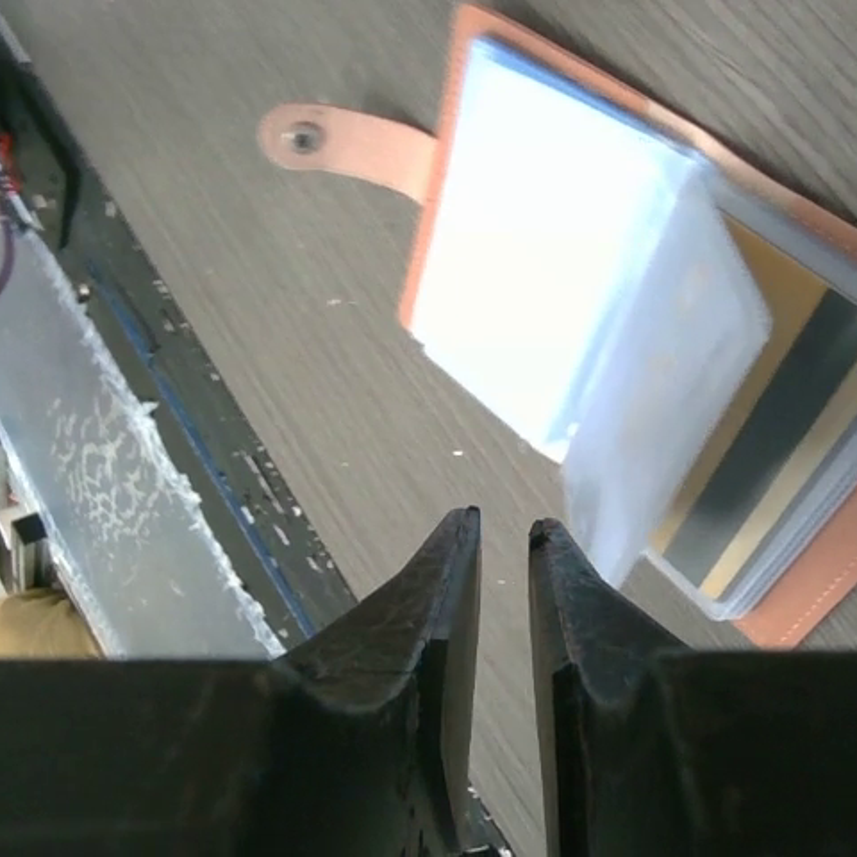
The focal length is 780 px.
left or right the card holder at 377,150 = left
TCP to the card holder at 377,150 along tool axis = 5 inches
